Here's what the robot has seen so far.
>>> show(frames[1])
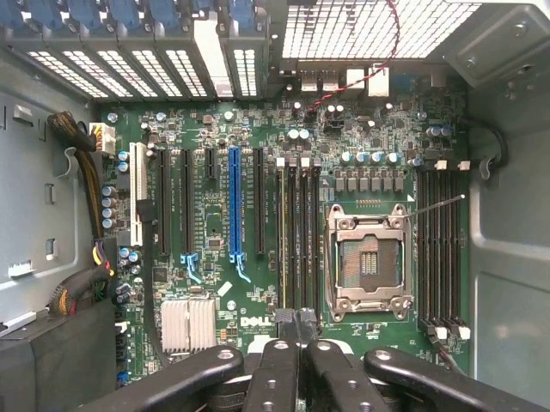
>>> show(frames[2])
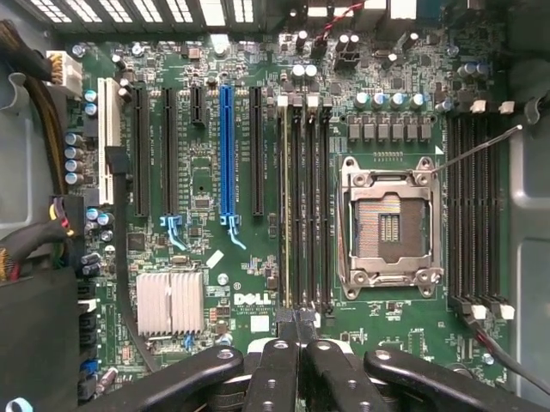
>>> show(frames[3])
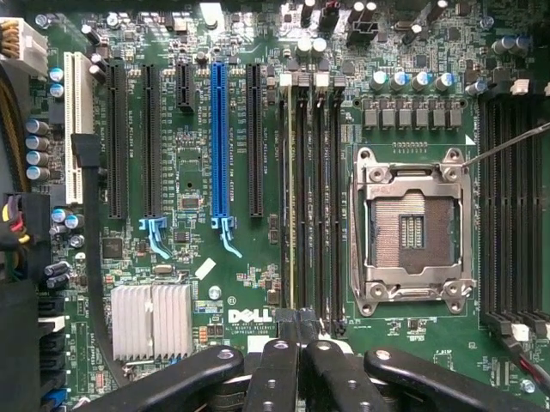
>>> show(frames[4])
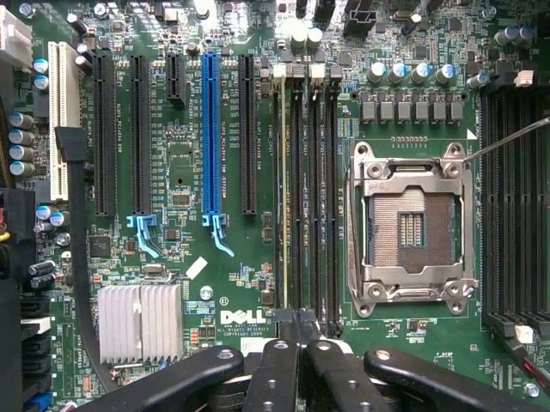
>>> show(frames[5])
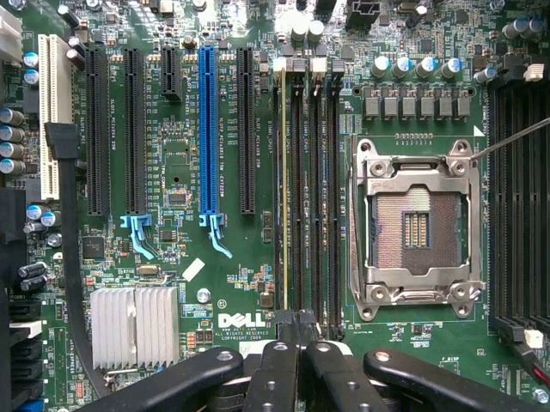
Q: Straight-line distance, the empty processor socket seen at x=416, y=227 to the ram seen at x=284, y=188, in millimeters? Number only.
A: 78
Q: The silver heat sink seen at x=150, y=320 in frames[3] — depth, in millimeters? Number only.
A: 197
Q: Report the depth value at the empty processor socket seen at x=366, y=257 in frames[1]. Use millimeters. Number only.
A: 297
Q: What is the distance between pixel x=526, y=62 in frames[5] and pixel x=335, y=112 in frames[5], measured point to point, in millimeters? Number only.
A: 115
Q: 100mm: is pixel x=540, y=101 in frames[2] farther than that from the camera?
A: Yep
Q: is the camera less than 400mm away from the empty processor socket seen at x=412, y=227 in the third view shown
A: Yep
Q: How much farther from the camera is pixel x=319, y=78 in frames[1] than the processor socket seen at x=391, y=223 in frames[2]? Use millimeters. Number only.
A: 42
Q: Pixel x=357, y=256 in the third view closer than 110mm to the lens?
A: Nope
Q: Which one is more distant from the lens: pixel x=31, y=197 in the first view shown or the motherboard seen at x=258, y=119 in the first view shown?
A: motherboard seen at x=258, y=119 in the first view shown
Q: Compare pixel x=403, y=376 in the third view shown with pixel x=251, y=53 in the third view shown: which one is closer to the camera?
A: pixel x=403, y=376 in the third view shown
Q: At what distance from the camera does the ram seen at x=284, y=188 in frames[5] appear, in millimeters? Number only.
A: 186
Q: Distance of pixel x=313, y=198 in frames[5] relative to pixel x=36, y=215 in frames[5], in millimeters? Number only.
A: 150
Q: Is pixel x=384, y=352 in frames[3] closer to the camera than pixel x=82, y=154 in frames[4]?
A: Yep
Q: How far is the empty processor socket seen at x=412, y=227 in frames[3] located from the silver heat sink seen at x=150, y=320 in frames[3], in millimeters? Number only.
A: 166
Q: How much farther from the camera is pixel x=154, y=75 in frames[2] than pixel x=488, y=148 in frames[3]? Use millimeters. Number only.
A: 35
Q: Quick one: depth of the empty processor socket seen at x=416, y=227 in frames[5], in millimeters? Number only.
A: 191
